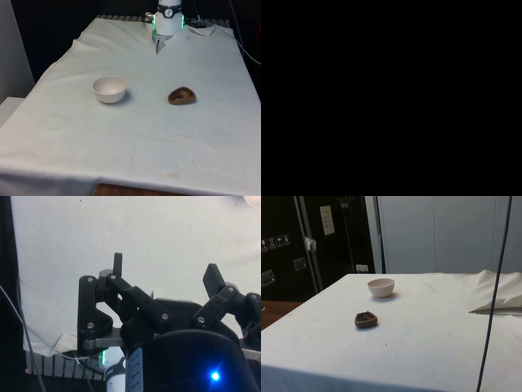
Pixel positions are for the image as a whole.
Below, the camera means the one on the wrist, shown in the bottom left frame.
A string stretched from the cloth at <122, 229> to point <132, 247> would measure 2 in.
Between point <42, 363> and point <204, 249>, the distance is 29 in.
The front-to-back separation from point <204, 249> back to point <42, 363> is 13 in.
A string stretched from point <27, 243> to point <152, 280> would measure 13 in.
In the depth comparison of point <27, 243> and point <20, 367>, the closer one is point <27, 243>.
